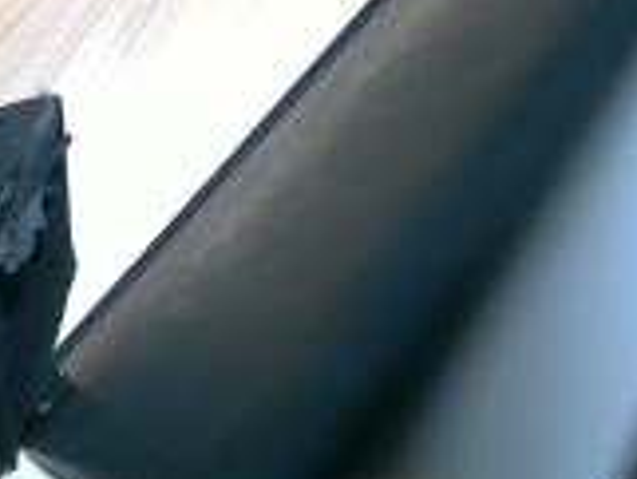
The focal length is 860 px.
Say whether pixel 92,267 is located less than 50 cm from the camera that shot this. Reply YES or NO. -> YES
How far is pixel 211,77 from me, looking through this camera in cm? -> 22.6 cm
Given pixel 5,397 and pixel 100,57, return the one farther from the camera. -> pixel 100,57
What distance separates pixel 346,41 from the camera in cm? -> 23.0 cm
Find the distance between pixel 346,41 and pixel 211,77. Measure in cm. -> 3.7 cm
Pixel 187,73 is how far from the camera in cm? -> 22.7 cm
